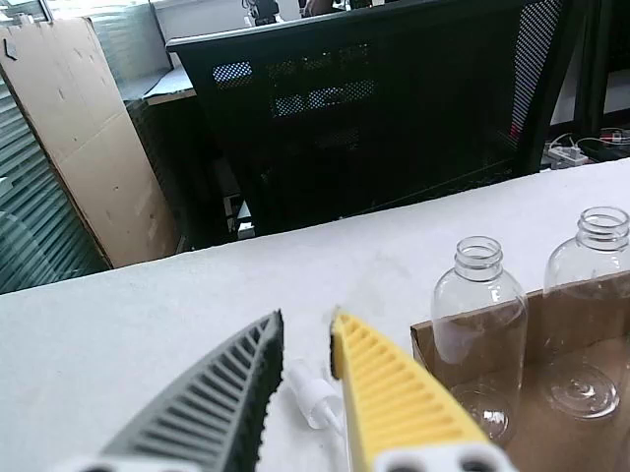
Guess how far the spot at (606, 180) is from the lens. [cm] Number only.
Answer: 42.6
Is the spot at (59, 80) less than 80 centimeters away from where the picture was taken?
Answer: no
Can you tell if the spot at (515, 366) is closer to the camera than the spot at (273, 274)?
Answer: yes
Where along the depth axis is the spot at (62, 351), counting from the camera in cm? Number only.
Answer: 36.9
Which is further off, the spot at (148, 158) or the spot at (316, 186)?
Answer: spot at (148, 158)
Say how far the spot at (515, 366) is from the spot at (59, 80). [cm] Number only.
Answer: 117.8
